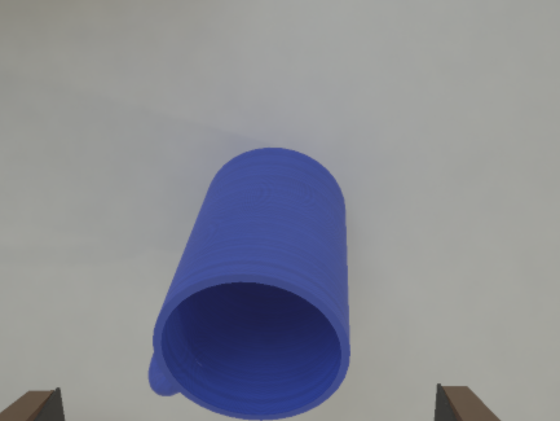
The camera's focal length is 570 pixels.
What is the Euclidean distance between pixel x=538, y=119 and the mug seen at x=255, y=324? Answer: Approx. 0.15 m
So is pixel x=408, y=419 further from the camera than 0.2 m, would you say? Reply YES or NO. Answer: YES
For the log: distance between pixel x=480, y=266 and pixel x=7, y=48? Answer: Approx. 0.24 m
